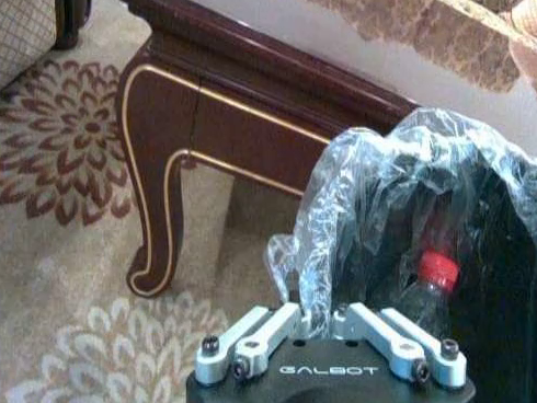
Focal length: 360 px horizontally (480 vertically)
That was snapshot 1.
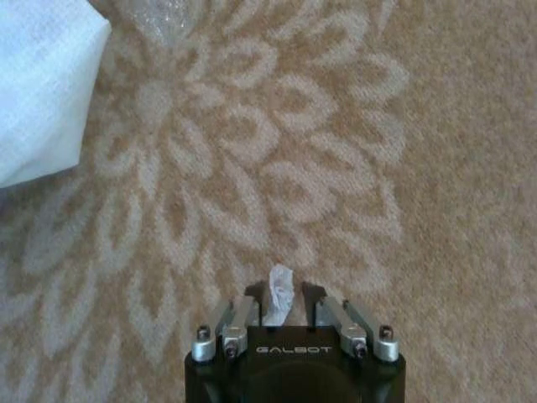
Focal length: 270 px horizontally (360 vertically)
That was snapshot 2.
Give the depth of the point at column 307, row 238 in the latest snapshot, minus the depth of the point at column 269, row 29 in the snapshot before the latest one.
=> -10.6 inches
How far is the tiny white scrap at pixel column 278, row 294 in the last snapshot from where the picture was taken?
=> ~8.2 inches
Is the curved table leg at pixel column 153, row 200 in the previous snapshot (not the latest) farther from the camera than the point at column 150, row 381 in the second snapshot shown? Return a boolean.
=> true
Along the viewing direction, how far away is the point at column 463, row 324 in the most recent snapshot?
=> ~8.4 inches
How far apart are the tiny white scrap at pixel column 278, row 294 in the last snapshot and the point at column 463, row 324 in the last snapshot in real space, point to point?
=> ~5.8 inches
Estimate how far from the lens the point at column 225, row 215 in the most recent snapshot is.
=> ~9.2 inches
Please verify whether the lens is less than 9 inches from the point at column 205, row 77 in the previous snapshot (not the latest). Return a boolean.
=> false
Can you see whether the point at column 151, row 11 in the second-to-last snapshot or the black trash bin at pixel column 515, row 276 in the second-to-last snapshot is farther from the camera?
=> the point at column 151, row 11 in the second-to-last snapshot
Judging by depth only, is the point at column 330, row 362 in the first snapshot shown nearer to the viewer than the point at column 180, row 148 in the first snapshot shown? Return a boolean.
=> true
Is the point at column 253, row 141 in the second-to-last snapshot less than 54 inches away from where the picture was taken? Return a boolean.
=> true
